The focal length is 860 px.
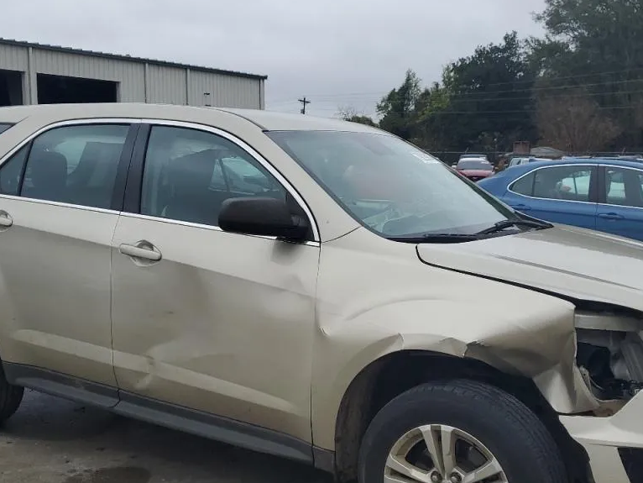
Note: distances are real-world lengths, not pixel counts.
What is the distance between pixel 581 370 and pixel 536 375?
0.68ft

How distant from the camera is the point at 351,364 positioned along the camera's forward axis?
3261 millimetres

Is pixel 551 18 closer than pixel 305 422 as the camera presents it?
No

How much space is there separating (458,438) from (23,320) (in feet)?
7.85

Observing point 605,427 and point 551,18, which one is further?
point 551,18

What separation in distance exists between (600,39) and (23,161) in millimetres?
73027

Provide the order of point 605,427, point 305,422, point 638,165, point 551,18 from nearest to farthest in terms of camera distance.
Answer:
point 605,427, point 305,422, point 638,165, point 551,18

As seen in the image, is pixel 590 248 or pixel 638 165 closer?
pixel 590 248

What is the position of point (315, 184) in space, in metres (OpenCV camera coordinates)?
(-0.03, -0.24, 3.65)

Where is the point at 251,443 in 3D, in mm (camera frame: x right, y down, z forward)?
(-298, 861, 3616)

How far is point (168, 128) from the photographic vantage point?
413 cm

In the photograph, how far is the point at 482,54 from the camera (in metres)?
75.5

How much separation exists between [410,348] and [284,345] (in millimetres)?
582

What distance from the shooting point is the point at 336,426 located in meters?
3.35

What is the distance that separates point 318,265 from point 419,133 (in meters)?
75.8

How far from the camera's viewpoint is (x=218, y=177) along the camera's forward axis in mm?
3913

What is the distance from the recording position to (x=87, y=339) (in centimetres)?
411

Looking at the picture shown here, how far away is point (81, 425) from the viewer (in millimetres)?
4994

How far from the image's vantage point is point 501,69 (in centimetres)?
7496

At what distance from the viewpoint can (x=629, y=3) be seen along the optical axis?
7100 centimetres

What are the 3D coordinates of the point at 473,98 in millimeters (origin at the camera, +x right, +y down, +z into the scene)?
(13174, -12264, 74795)

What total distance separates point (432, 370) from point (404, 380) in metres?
0.17

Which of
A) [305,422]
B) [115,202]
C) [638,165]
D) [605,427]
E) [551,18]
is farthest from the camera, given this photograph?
[551,18]
